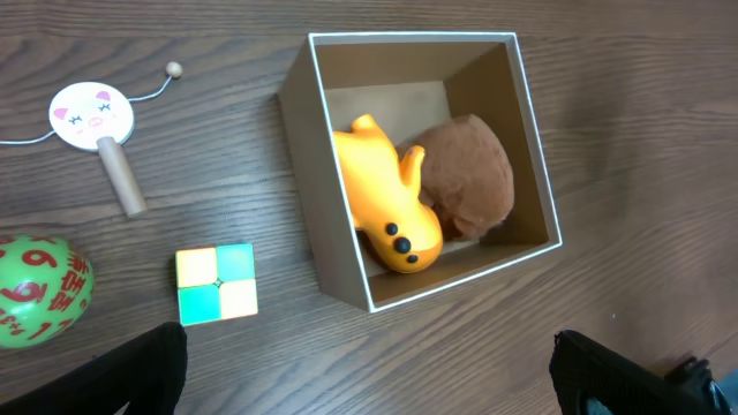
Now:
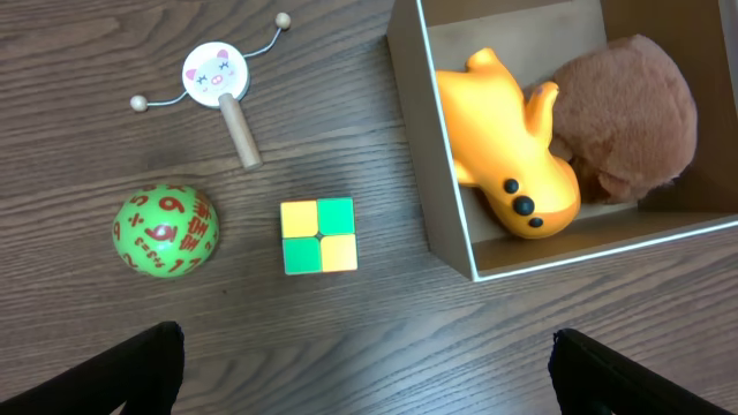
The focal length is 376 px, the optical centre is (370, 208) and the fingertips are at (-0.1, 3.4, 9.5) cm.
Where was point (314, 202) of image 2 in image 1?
[212, 249]
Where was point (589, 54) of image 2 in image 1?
[442, 125]
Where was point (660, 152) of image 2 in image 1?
[493, 201]
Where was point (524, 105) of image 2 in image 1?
[398, 162]
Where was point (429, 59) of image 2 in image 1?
[326, 116]
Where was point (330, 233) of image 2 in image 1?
[229, 279]
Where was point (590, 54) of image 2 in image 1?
[442, 126]
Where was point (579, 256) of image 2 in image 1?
[445, 285]
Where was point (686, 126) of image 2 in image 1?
[507, 182]
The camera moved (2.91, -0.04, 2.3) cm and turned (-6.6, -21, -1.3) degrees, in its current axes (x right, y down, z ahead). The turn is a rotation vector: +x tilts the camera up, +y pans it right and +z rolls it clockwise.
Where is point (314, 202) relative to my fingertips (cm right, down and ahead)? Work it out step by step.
Same point in image 1: (212, 249)
Lens distortion: small
With the camera's turn undone = (212, 249) rotated by (6.6, 21, 1.3) degrees = (358, 202)
Parallax in x = 358 - 314 = 44 px
Pixels from centre = 358 - 370 = -12 px
Depth = (focal length · move right - pixels from centre · move ahead) / parallax = (376 · 2.91 - (-12) · 2.3) / 44 = (1094.16 - (-27.6)) / 44 = 1121.76 / 44 = 25.5 cm
Right of the camera = (x - centre x) · depth / focal length = (314 - 370) · 25.5 / 376 = -3.8 cm
Down from the camera = (y - centre y) · depth / focal length = (202 - 208) · 25.5 / 376 = -0.4 cm
Offset = (right, down, depth) - fingertips = (-3.8, -0.4, 25.5) - (-0.1, 3.4, 9.5) = (-3.7, -3.8, 16.0) cm
Between the fingers? no
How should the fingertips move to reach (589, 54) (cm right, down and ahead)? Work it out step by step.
Same point in image 1: (442, 125)
Lens distortion: small, but the parallax is too slight for a reliable depth
Depth ≈ 25.3 cm
Right of the camera ≈ 15.0 cm
Down from the camera ≈ -10.5 cm
Offset = (right, down, depth) - fingertips = (15.0, -10.5, 25.3) - (-0.1, 3.4, 9.5) = (15.1, -13.9, 15.8) cm
Between the fingers? no
